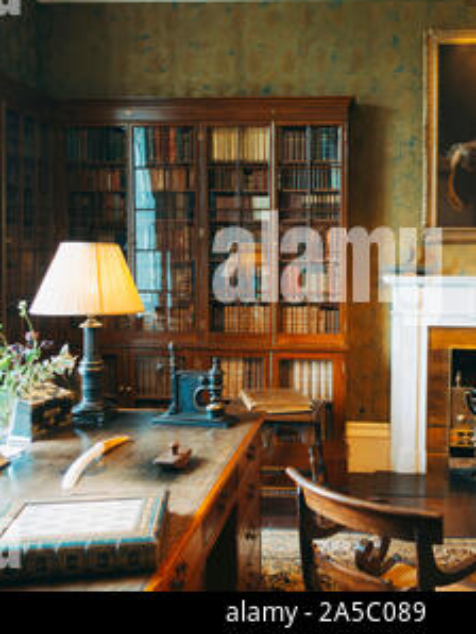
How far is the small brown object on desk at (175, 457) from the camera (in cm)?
178.5
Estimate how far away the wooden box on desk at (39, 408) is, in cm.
213.7
